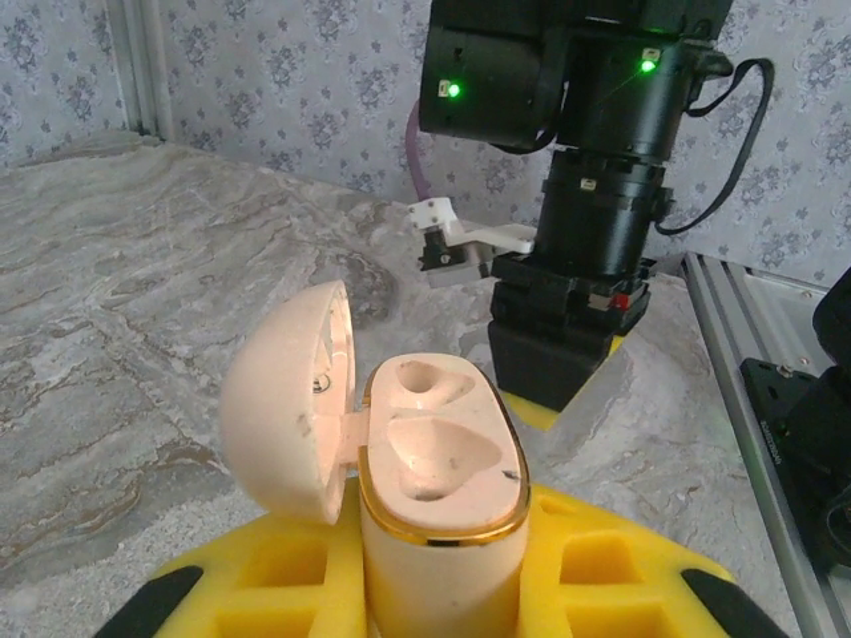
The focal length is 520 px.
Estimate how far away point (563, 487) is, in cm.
32.9
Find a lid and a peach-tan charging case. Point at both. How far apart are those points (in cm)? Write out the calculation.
Lid: at (287, 391), depth ≈ 6.4 cm
Peach-tan charging case: at (430, 441), depth ≈ 7.1 cm
Offset across the image ≈ 1.9 cm
Depth offset = 7.1 − 6.4 = 0.7 cm
Distance = √(offset across the image² + depth offset²) = √(1.9² + 0.7²) = 2.0 cm
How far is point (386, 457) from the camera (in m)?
0.066
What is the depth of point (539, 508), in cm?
7.6
